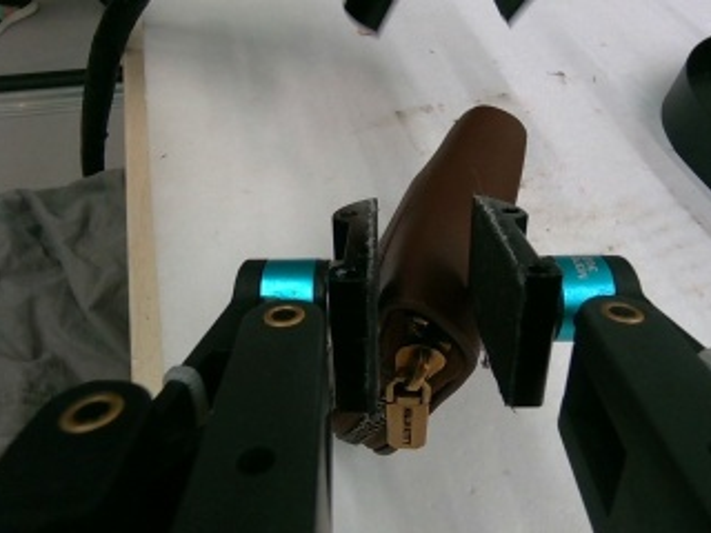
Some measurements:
does the surface at (74, 272) sit further than 80 cm away from the lens
Return a boolean. false
Of the surface at (14, 345) and the surface at (196, 320), which has the smaller depth? the surface at (196, 320)
If you measured from the camera, would the surface at (136, 43) or the surface at (169, 434) be closer? the surface at (169, 434)
At what distance from the camera does the surface at (281, 52) appear in cm? approximately 32.1 cm
Depth reading at the surface at (107, 272) in cm? approximately 30.2 cm
If you measured straight from the surface at (169, 434) to the surface at (136, 43) with a ruler, what would you get in cm? approximately 33.5 cm
How far would I have to move to get from the surface at (14, 345) to the surface at (74, 272) in a straight line in cm? approximately 5.1 cm
